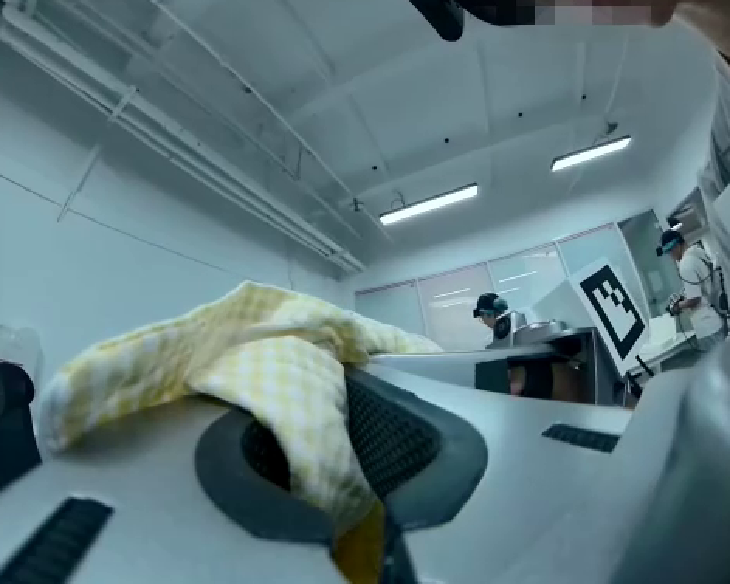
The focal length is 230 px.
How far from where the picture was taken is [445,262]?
3.483 metres

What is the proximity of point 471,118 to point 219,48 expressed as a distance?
110.87 inches

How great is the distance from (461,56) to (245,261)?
9.959 feet

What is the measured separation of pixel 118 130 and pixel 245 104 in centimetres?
125.5

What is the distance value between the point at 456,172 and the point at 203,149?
3159 mm

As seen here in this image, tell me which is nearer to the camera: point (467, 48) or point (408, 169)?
point (467, 48)

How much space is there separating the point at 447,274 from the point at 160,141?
11.890ft

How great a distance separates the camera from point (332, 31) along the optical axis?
3.996 feet

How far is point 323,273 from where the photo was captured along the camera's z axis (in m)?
3.761

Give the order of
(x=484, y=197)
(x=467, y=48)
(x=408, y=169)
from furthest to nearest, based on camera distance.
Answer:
(x=484, y=197)
(x=408, y=169)
(x=467, y=48)

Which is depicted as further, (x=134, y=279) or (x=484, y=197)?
(x=484, y=197)

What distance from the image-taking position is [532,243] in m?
3.042

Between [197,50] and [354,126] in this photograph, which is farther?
[354,126]

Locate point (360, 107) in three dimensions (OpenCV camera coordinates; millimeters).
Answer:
(14, -1945, 2033)

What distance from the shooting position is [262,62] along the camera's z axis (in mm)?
1331

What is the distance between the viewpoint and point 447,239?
352.6cm

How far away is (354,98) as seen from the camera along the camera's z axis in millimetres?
1907

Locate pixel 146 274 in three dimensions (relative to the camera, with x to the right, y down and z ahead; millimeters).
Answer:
(-1538, -60, 1243)

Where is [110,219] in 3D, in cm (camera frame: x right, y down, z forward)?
(-170.5, -42.3, 98.0)

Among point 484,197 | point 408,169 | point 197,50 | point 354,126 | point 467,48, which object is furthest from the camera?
point 484,197

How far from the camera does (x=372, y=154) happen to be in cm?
270.7

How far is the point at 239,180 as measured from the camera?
156.2 cm

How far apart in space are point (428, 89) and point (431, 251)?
225.6cm
